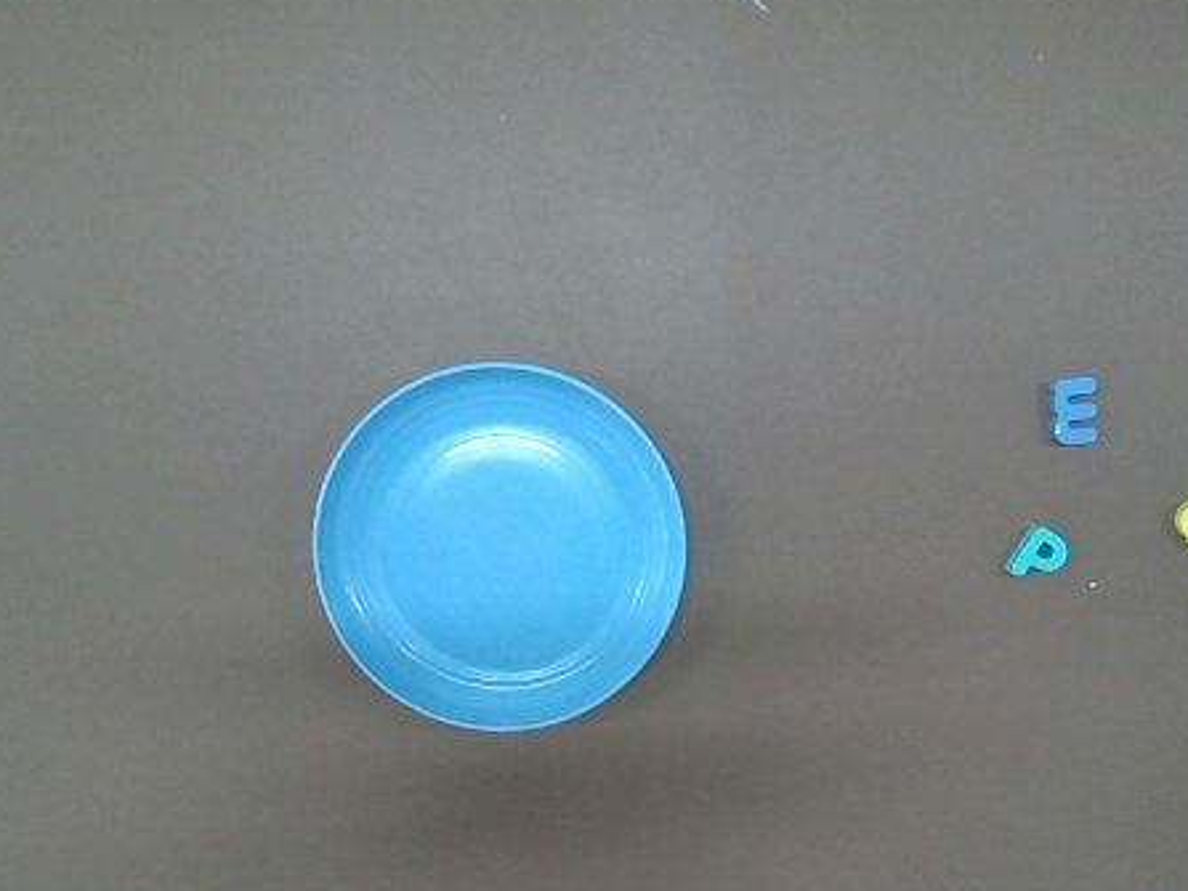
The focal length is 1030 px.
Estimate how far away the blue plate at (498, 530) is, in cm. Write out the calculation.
Real size ≈ 19.6 cm
Edge pixels: (314, 546), (684, 546)
Size in pixels = 684 - 314 = 370 px
Distance = focal length · real size / size in pixels = 1030 · 19.6 / 370 = 54.6 cm
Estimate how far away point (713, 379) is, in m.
0.561
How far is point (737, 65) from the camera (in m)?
0.533
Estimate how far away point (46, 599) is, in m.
0.563
